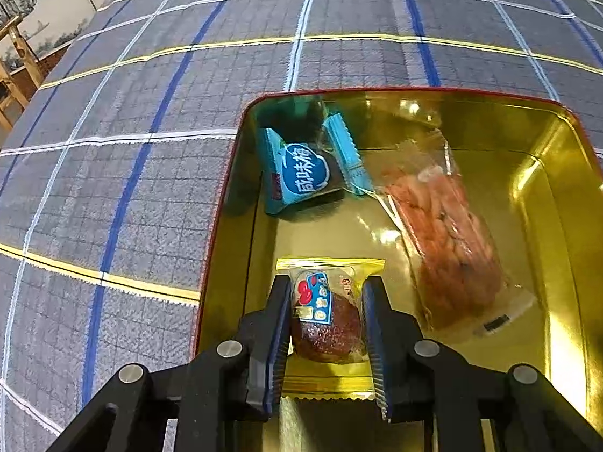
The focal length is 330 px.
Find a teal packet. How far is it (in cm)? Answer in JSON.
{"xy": [299, 172], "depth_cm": 15.7}
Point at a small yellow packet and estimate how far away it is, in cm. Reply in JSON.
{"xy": [326, 364], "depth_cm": 10.2}
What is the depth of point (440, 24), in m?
0.259
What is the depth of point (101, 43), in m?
0.318
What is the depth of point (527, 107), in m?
0.146
